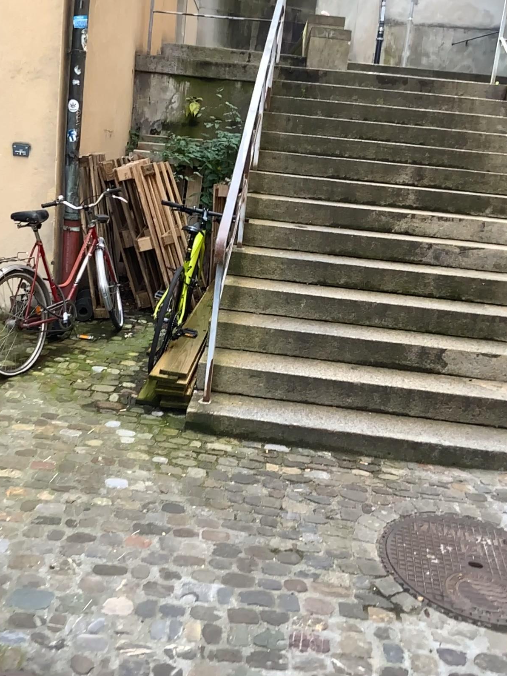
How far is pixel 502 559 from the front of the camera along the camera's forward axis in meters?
2.76

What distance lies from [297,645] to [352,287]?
2.79m

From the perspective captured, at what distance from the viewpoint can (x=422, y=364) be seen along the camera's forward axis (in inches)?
159

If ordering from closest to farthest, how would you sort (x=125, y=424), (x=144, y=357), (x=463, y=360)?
1. (x=125, y=424)
2. (x=144, y=357)
3. (x=463, y=360)

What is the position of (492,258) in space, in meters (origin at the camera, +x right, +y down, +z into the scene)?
(1.67, -0.55, 4.79)

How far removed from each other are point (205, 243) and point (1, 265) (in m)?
1.46

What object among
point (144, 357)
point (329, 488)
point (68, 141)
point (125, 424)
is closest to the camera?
point (329, 488)

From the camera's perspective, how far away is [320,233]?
487 centimetres

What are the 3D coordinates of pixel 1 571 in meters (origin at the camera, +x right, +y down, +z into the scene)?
(-0.86, 0.79, 2.30)

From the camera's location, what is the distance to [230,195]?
4.61 m

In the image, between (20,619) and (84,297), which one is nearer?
(20,619)

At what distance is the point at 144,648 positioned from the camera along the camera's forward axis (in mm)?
2056

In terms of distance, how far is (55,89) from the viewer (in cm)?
450

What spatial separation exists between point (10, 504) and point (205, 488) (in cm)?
82

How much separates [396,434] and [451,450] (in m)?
0.29

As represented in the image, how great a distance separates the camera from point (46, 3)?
437cm

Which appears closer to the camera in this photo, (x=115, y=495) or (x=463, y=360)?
(x=115, y=495)

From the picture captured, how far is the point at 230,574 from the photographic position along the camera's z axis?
96.5 inches

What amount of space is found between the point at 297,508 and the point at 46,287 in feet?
7.55

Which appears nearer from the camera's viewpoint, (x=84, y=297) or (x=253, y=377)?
(x=253, y=377)

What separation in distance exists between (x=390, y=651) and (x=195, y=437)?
1.56m

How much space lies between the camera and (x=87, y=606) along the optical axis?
2195mm

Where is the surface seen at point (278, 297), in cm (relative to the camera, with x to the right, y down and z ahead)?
(16, -26, 440)
